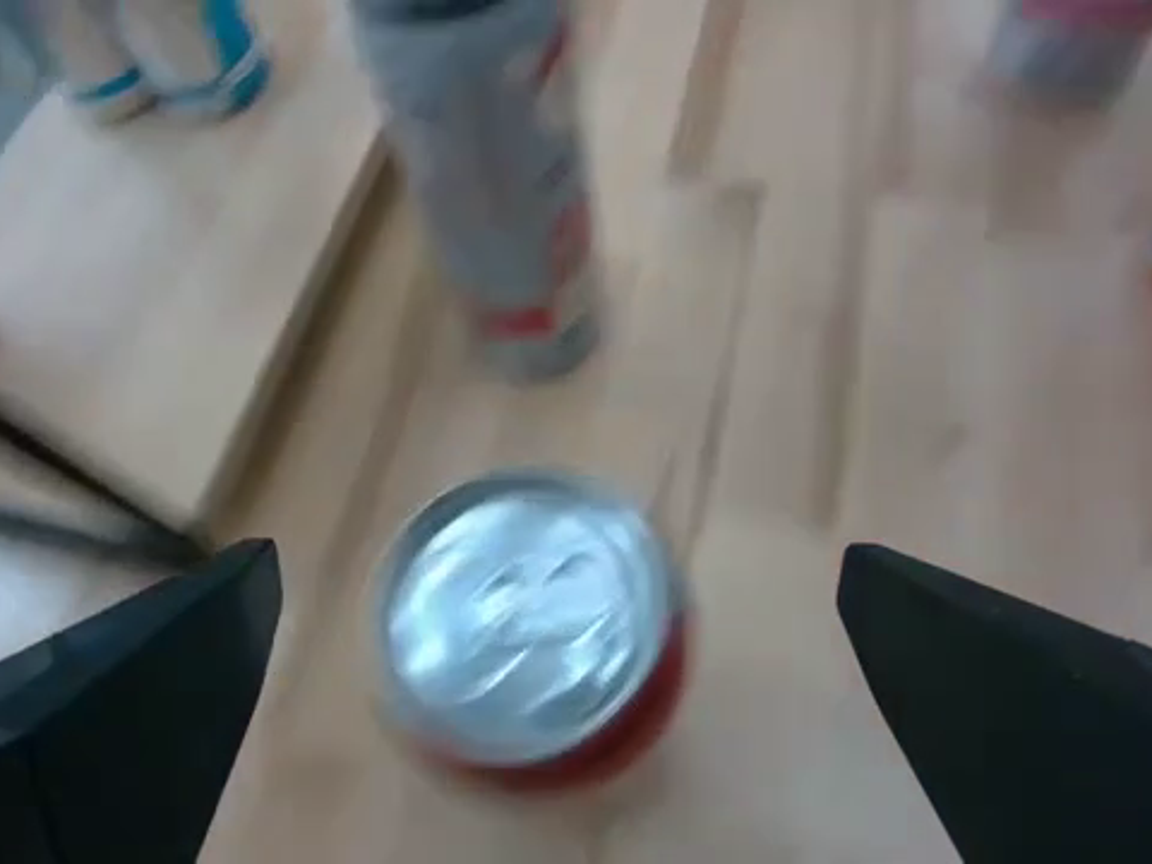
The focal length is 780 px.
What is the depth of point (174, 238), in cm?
32.3
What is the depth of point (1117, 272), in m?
0.283
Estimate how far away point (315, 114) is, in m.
0.346
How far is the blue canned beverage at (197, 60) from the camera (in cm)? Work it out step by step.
Physical size ≈ 5.5 cm
Edge pixels: (138, 60), (267, 60)
Size in the image = 267 - 138 = 129 px
Depth = focal length · physical size / size in the image = 780 · 5.5 / 129 = 33.3 cm
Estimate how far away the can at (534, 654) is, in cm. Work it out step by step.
Physical size ≈ 5.8 cm
Edge pixels: (534, 471), (534, 788)
Size in the image = 788 - 471 = 317 px
Depth = focal length · physical size / size in the image = 780 · 5.8 / 317 = 14.3 cm
